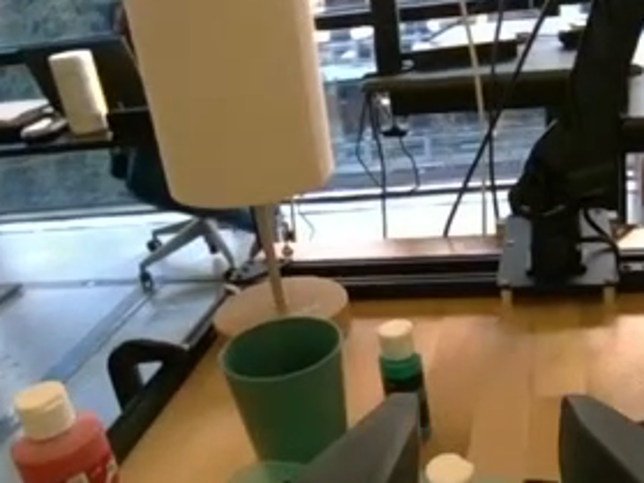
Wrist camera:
So how far away from us is the spot at <135, 232> in this picture?
(A) 12.7 ft
(B) 47.0 ft
(C) 6.6 ft
(D) 24.4 ft
Answer:
A
Taking 1 ft as the threshold, is the spot at <275, 186> beyond it from the camera?
(A) No
(B) Yes
Answer:
B
State how much farther from the camera the spot at <333, 202> is than the spot at <448, 75>.
(A) 7.3 ft
(B) 12.4 ft
Answer:
A
Tell me which of the spot at <102, 135> and the spot at <358, 481> sits nearer to the lens.
(A) the spot at <358, 481>
(B) the spot at <102, 135>
Answer:
A
What distance separates the spot at <257, 204> from the spot at <448, 75>?
(A) 2.1 ft
(B) 1.0 ft
(C) 1.4 ft
(D) 3.0 ft
Answer:
A
At what distance from the camera does the spot at <257, 204> appear?
(A) 4.4 ft
(B) 2.2 ft
(C) 8.7 ft
Answer:
B
Measure the spot at <135, 232> to the spot at <102, 135>, straight line.
(A) 8.4 ft
(B) 5.6 ft
Answer:
B
How far apart are the spot at <275, 186> and the spot at <358, 481> in real space, point to point?
(A) 2.0 ft
(B) 1.2 ft
Answer:
A
